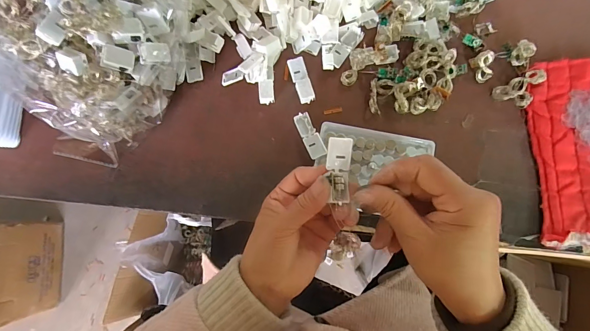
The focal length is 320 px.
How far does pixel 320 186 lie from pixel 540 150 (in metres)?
0.278

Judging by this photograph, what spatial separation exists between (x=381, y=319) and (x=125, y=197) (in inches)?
13.33

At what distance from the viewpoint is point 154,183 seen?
0.364m

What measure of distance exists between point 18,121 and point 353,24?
407mm

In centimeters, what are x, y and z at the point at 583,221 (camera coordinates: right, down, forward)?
(31.0, 6.0, 34.0)

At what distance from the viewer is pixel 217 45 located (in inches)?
14.42

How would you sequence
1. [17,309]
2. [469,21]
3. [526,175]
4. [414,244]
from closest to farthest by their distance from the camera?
[414,244] → [526,175] → [469,21] → [17,309]

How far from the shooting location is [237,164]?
36.7 cm

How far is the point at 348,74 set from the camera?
1.240ft

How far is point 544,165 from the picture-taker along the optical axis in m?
0.354

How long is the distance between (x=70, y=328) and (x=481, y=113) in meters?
1.293

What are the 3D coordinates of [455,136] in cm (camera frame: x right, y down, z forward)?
(18.6, -3.3, 36.7)

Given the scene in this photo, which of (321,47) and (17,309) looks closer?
(321,47)

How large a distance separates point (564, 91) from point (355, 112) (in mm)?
242

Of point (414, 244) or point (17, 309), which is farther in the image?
point (17, 309)

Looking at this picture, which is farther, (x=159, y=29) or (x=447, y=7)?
(x=447, y=7)

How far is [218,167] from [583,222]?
40.4cm

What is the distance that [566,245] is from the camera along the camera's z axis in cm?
33.8

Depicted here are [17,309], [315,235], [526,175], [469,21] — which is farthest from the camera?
[17,309]

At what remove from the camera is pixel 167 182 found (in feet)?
1.188

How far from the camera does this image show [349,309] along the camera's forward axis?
38.5cm

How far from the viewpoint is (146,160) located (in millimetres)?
373

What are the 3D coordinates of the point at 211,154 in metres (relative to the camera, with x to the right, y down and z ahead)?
(-0.096, -0.012, 0.369)
